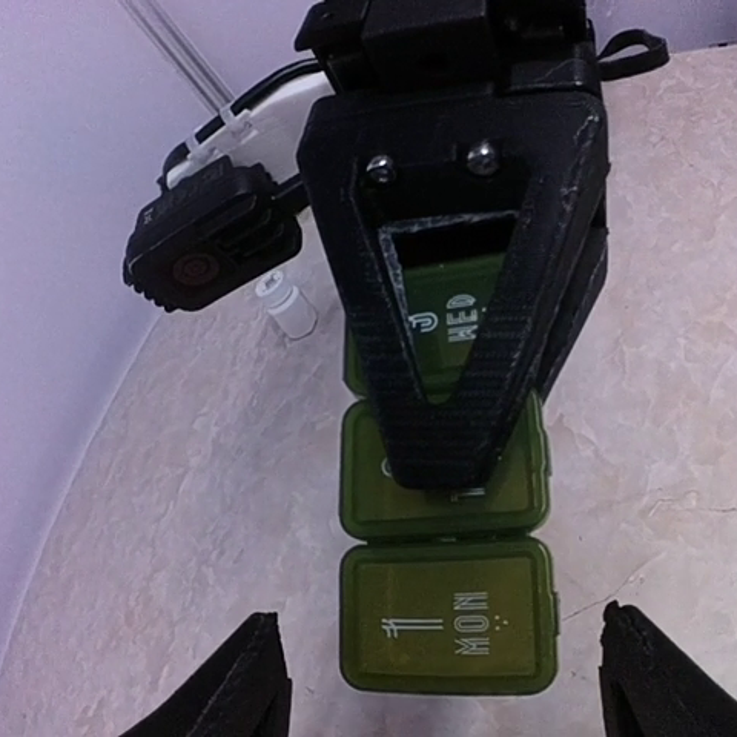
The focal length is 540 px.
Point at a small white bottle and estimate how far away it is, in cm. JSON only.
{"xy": [283, 298], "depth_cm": 38.5}
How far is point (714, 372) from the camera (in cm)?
23.6
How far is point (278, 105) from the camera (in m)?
0.136
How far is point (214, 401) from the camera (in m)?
0.423
